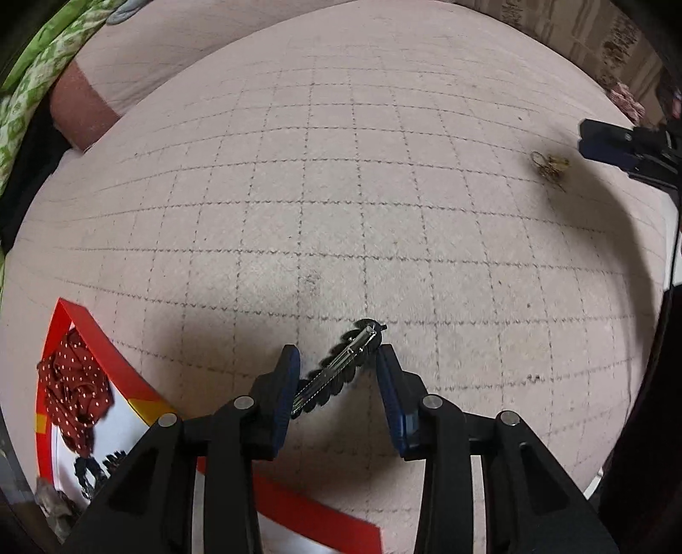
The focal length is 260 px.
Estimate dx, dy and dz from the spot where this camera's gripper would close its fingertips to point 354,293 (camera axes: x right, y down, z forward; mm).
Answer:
(7, -31, 0)

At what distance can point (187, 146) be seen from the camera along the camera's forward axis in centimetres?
17.4

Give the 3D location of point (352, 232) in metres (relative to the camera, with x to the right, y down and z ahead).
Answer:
(0.007, -0.029, 0.140)

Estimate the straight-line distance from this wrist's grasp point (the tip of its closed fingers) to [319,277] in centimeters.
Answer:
4.1

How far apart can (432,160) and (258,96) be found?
167 millimetres

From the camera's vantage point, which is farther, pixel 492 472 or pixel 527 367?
pixel 527 367

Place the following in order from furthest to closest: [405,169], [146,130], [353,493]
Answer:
[146,130] > [405,169] > [353,493]

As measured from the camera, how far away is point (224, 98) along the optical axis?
192 millimetres

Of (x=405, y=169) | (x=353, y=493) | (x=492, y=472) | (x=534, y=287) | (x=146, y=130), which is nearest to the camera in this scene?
(x=492, y=472)

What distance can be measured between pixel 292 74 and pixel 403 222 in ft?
0.653

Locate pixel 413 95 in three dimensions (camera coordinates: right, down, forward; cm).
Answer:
(6.3, -16.2, 17.5)

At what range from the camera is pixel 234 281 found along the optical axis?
13.6 centimetres

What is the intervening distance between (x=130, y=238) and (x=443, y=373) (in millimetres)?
228

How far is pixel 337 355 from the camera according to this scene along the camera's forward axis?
118 millimetres

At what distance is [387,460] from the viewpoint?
4.08 inches

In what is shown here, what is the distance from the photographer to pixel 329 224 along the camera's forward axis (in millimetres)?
142

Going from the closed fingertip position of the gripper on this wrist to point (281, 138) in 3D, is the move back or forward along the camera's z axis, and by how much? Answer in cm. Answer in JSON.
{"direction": "forward", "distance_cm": 3.5}

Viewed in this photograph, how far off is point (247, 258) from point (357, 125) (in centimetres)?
12.2

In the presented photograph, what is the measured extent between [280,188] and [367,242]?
6.4 cm

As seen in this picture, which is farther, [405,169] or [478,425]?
[405,169]

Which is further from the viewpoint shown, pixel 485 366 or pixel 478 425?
pixel 485 366

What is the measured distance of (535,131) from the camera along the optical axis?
160 millimetres

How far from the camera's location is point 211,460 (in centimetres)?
5.1

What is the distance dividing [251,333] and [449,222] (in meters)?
0.124

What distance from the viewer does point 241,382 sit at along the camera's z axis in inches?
4.76

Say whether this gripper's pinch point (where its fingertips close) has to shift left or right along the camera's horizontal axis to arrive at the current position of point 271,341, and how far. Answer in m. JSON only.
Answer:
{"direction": "left", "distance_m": 0.034}

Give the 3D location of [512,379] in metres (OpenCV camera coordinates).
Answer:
(0.090, 0.048, 0.109)
